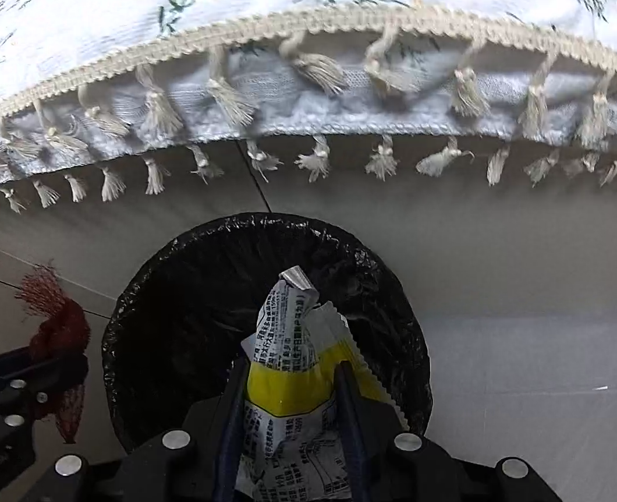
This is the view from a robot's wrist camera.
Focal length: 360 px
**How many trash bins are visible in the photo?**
One trash bin.

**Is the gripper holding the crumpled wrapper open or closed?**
Closed on the wrapper.

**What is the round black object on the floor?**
It is a trash bin lined with a black plastic bag.

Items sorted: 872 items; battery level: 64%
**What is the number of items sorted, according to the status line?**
872 items

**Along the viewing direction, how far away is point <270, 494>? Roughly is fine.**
10cm.

